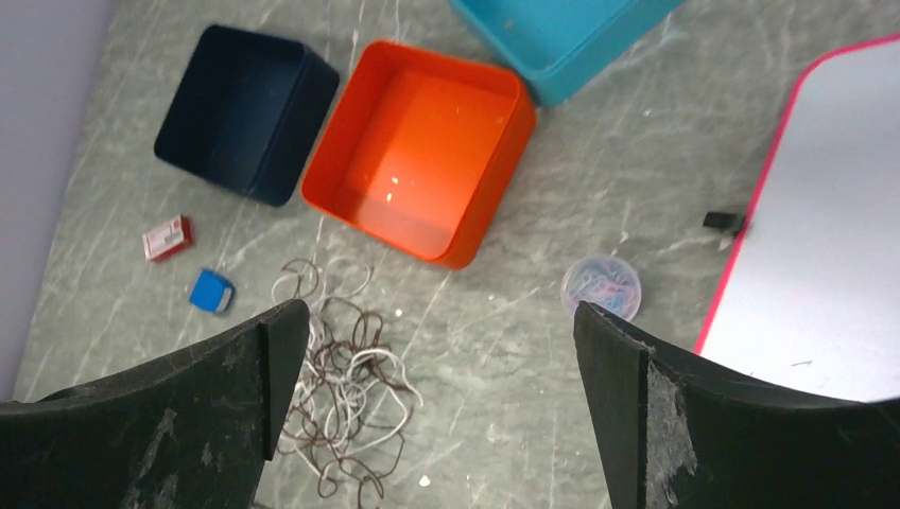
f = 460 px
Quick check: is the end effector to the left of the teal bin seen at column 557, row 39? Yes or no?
Yes
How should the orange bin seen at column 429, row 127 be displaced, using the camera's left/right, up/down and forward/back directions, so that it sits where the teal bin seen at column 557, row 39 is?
Right: 12.9 centimetres, then up: 7.8 centimetres, then back: 3.7 centimetres
